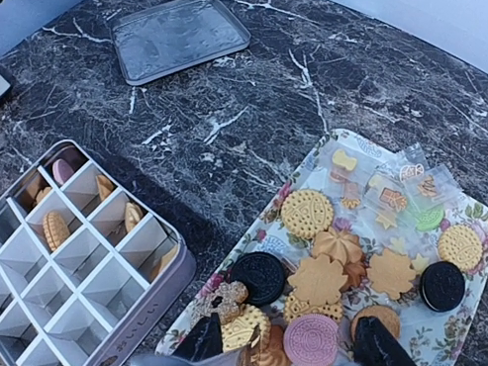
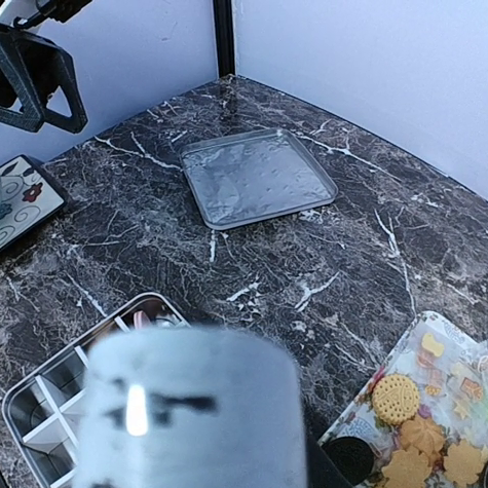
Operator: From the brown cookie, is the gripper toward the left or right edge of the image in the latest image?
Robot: left
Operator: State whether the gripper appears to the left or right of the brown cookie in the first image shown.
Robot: left
